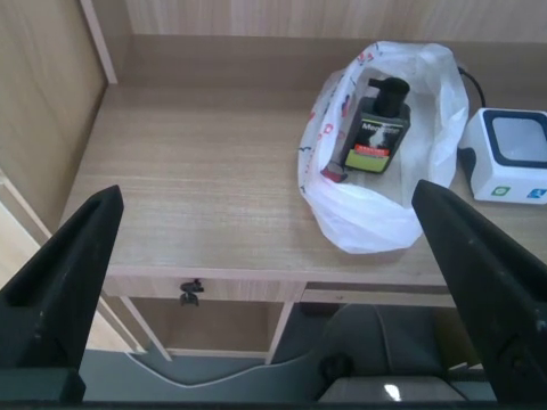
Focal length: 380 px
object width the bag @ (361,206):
18 cm
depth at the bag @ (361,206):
38 cm
